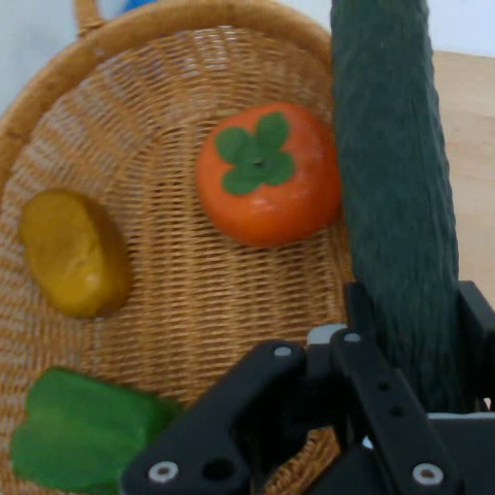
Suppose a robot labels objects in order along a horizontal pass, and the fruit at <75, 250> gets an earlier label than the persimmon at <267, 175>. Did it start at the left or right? Left.
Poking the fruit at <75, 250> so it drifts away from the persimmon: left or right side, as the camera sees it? Right.
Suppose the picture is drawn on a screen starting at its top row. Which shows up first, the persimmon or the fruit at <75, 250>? The persimmon.
